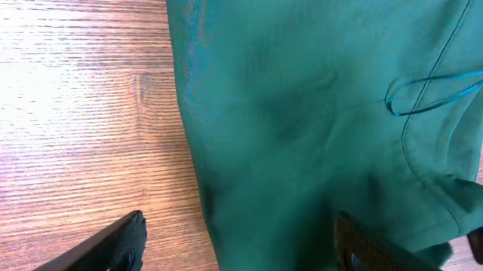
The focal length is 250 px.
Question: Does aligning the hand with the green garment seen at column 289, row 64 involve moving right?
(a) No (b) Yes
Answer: b

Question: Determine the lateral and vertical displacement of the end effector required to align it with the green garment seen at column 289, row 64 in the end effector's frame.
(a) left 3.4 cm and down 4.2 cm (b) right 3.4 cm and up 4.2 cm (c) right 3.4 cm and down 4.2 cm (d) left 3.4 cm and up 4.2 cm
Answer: b

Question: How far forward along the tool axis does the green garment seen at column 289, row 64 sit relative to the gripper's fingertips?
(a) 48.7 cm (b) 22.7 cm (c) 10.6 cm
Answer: c

